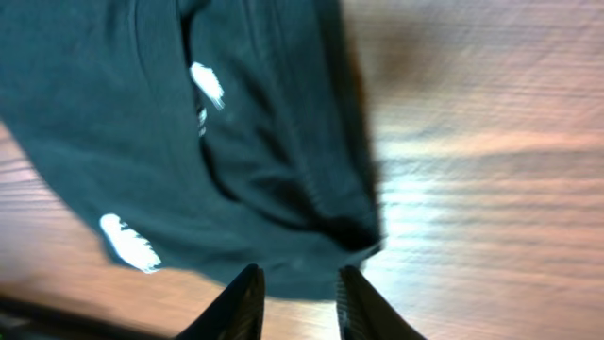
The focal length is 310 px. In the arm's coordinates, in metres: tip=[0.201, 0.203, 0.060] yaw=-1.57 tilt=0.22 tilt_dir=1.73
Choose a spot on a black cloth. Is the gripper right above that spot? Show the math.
Black cloth: at (250, 194)
Spot straight below the gripper: (328, 183)
Offset right in the image ≈ -0.040 m
Offset up in the image ≈ -0.010 m
Image right, in the arm's axes = (cos(yaw), sin(yaw)) = (cos(-1.57), sin(-1.57)) = (0.001, -1.000)
Image up, in the arm's axes = (-sin(yaw), cos(yaw)) = (1.000, 0.001)
Move = offset right × image right + offset up × image up = -0.040 × (0.001, -1.000) + (-0.010) × (1.000, 0.001) = (-0.010, 0.040) m
Goal = tip + move = (0.201, 0.203) + (-0.010, 0.040) = (0.191, 0.243) m
Distance to move = √((-0.010)² + 0.040²) = 0.041 m
Lined up (within 0.02 m)? 0.041 ≥ 0.02, so no
